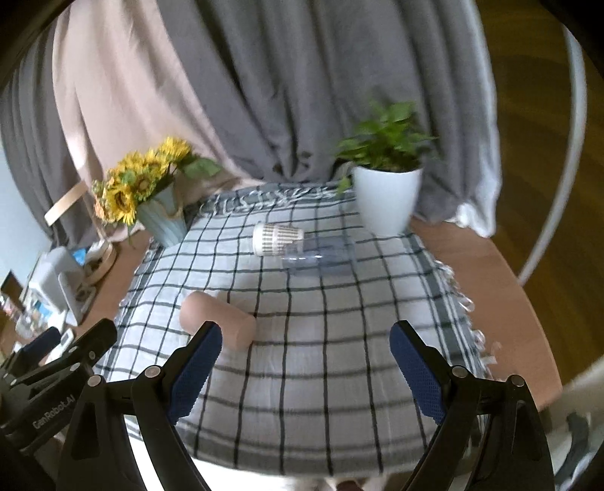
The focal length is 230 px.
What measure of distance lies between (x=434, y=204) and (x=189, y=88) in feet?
2.235

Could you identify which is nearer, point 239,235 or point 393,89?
point 393,89

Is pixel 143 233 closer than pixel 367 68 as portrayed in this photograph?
No

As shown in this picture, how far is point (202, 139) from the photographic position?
511mm

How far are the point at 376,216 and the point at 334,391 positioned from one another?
1.080 ft

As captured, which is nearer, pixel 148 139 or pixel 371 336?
pixel 371 336

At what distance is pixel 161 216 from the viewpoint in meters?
0.487

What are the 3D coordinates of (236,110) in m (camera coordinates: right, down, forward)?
(-0.154, -0.338, 0.431)

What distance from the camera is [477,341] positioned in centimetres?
26.4

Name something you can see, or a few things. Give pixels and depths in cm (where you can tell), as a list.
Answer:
- patterned cup (278, 238): 42.9 cm
- white pot (385, 202): 40.5 cm
- pink cup (219, 319)

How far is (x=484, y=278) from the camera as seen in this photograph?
35.0cm

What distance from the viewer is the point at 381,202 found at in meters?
0.408

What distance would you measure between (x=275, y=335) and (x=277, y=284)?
0.332ft

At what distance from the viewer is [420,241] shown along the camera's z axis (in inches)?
16.88

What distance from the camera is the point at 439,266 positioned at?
1.227 feet

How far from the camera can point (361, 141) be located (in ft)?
1.208

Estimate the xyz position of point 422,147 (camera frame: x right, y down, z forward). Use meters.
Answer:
(0.263, -0.249, 0.429)

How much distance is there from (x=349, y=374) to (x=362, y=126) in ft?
1.209
